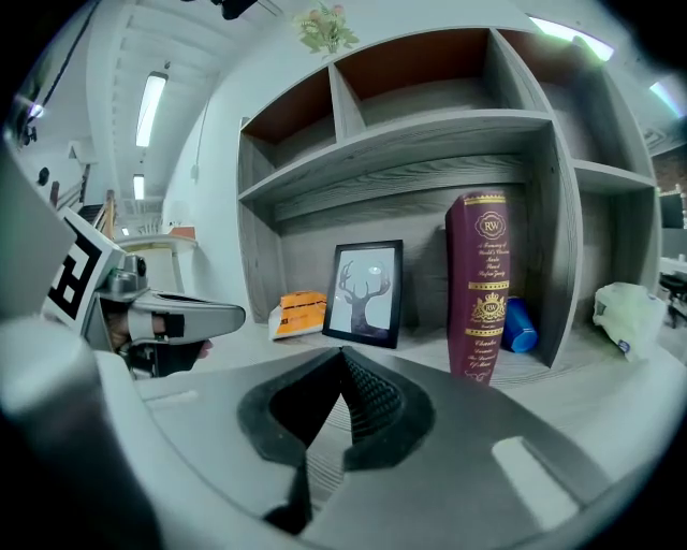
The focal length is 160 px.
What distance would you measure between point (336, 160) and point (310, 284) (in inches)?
12.33

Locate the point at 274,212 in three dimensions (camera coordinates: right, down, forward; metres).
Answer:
(-0.210, -0.181, 0.450)

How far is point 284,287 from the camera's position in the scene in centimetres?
49.3

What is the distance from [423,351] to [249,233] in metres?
0.469

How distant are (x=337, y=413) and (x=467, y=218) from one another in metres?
0.240

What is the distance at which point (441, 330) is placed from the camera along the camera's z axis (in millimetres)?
288

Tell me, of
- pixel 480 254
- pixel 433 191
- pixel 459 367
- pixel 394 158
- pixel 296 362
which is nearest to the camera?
pixel 296 362

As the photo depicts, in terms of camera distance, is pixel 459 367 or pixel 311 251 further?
pixel 311 251

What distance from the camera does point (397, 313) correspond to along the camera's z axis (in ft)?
0.889

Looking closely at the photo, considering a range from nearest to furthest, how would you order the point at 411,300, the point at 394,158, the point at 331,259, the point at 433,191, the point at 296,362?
the point at 296,362
the point at 394,158
the point at 433,191
the point at 411,300
the point at 331,259

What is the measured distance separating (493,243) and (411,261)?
200 mm

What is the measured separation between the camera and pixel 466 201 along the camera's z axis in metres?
0.118

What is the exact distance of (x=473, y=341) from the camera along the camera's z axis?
0.130 metres

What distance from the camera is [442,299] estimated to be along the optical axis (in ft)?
0.946

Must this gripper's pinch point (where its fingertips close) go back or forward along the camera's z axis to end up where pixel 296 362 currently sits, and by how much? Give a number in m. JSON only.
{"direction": "back", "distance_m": 0.028}

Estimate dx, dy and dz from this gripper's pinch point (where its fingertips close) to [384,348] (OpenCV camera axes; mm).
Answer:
(78, 80, 156)

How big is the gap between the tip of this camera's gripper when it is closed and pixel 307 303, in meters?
0.245

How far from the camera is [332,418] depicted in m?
0.142

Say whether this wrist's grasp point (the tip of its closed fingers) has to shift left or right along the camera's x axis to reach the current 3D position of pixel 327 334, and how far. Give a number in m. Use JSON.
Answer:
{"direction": "left", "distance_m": 0.026}

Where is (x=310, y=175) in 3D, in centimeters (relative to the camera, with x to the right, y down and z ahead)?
(-6.5, -18.9, 28.7)

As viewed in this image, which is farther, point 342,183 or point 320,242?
point 320,242

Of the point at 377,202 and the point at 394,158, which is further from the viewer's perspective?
the point at 377,202

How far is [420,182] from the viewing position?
0.262 m

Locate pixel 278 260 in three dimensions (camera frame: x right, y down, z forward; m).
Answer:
(-0.199, -0.035, 0.471)

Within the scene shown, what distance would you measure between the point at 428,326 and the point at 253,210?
51.4cm

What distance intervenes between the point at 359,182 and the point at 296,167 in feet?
0.434

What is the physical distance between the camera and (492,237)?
11.0 cm
